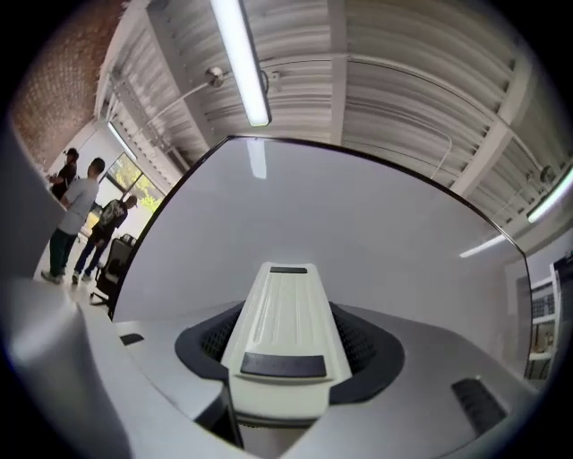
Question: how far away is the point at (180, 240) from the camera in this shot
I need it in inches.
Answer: 6.2

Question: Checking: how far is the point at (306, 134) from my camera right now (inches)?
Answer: 50.9

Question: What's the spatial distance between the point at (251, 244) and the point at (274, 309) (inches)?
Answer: 3.2

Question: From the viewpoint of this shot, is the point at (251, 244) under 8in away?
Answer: yes

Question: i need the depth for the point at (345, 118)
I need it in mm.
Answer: 1004

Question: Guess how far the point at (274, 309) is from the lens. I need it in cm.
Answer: 7.8

